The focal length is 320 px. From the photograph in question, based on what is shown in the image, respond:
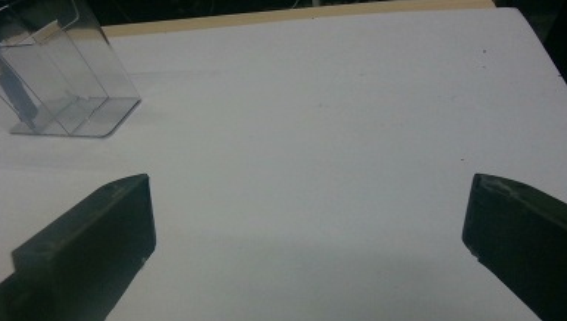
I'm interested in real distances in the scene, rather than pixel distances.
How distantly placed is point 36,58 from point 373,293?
0.261 m

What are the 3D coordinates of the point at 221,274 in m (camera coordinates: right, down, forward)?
(-0.032, 0.059, 0.165)

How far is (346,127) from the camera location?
0.753 feet

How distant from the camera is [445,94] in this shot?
0.778ft

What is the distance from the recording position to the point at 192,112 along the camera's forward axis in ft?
0.911

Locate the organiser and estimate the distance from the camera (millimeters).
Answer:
(53,69), 225 millimeters

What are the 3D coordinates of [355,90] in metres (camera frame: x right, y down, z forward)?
(0.058, -0.056, 0.259)

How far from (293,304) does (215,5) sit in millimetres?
2056

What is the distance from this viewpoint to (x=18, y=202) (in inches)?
9.17

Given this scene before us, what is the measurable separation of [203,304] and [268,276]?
1.35 inches

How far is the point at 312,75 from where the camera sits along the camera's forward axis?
28.6 centimetres

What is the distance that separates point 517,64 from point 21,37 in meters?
0.404

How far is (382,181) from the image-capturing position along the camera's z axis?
190 millimetres

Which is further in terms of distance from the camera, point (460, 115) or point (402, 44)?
point (402, 44)

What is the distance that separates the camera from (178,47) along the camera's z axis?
1.250 feet

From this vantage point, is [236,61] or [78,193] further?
[236,61]

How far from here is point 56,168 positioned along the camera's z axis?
0.836 ft

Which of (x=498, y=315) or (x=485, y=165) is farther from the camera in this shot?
(x=485, y=165)
